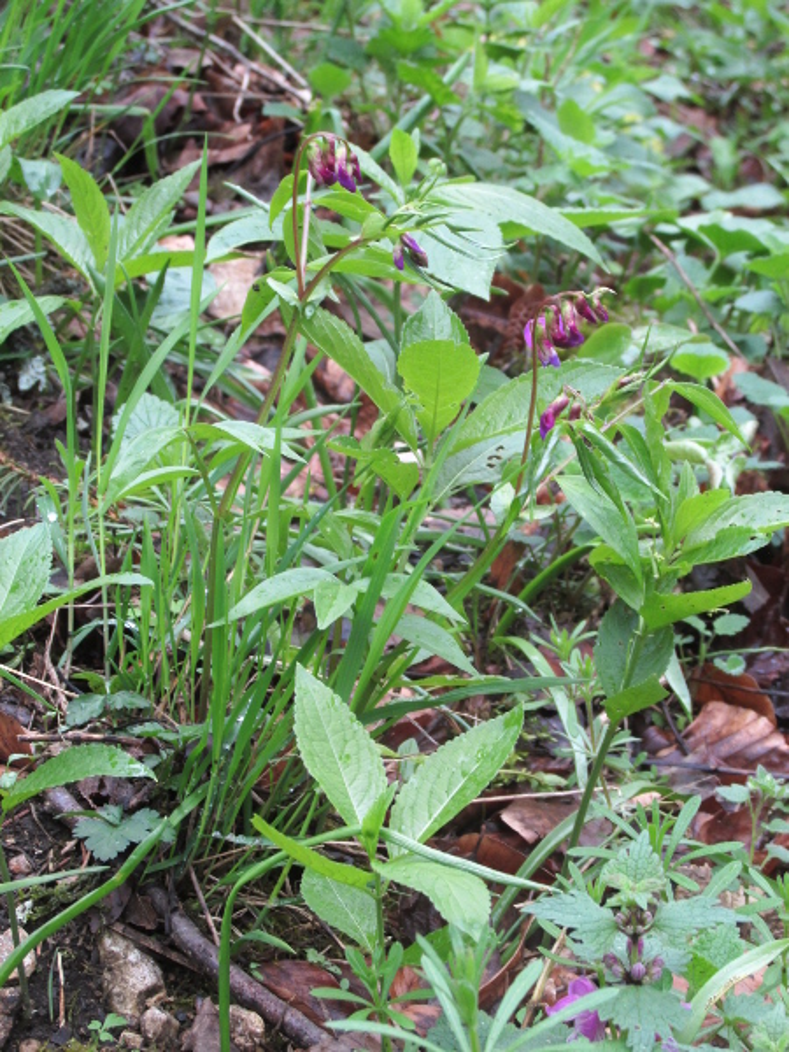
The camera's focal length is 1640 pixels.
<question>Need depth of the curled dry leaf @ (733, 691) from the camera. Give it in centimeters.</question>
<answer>The range from the camera to the curled dry leaf @ (733, 691) is 94.3 cm.</answer>
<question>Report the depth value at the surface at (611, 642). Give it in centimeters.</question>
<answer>The surface at (611, 642) sits 73.2 cm from the camera.</answer>
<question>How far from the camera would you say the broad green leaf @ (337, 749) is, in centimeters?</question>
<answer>From the viewpoint of this photo, the broad green leaf @ (337, 749) is 63.0 cm away.</answer>
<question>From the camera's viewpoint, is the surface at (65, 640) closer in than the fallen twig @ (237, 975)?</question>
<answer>No</answer>
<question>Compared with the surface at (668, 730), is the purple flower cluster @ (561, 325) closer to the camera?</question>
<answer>Yes</answer>
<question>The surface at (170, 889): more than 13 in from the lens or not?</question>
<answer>Yes</answer>
